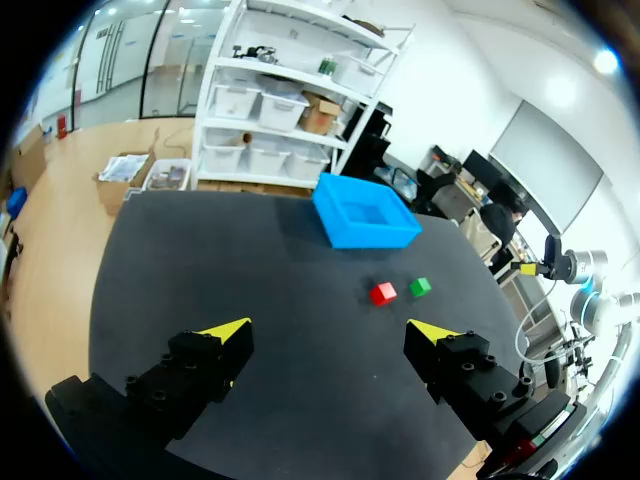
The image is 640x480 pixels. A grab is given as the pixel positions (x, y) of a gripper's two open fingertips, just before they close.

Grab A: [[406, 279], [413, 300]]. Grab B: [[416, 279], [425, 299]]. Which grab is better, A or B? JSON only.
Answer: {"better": "B", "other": "slips"}

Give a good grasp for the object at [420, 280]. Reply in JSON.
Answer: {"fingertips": [[408, 284], [426, 293]]}

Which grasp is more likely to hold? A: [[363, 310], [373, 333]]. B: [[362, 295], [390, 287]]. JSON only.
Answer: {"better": "B", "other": "misses"}

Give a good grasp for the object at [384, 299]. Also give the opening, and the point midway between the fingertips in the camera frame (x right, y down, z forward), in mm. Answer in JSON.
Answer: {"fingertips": [[371, 287], [380, 308]], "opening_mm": 43, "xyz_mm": [83, 95, 361]}

